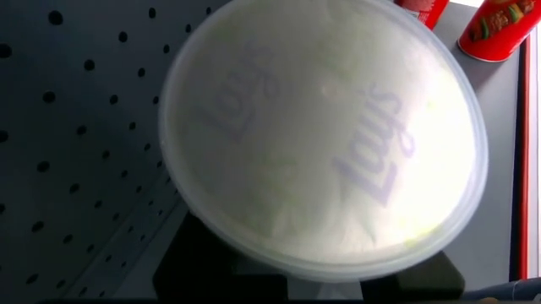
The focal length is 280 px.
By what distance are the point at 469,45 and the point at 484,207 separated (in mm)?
232

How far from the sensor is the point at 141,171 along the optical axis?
0.207m

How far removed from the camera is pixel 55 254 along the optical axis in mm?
168

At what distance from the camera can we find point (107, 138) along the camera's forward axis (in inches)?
6.67

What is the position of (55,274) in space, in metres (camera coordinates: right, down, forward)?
(-0.140, 0.075, 0.173)

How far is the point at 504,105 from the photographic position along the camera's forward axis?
0.309 meters

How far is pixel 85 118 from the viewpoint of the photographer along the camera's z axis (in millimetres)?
152

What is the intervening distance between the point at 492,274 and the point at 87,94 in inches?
12.10

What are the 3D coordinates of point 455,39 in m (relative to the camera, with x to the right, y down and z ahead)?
(0.254, -0.166, 0.381)

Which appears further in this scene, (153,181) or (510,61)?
(510,61)

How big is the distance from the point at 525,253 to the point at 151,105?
31.3cm

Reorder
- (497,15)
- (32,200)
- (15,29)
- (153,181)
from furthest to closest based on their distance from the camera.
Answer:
(497,15), (153,181), (32,200), (15,29)

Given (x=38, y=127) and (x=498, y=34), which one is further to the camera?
(x=498, y=34)

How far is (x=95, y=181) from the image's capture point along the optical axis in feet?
0.567

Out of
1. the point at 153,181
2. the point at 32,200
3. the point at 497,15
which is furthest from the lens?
the point at 497,15

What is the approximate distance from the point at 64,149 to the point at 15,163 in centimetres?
2.2

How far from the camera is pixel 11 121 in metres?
0.121

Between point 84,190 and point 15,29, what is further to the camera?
point 84,190

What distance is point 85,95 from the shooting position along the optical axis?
0.146 metres

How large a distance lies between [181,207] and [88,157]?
11.6 cm

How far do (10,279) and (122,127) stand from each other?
0.337ft

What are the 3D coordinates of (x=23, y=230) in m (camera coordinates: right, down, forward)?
(-0.135, 0.039, 0.145)

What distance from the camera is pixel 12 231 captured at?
0.141 meters
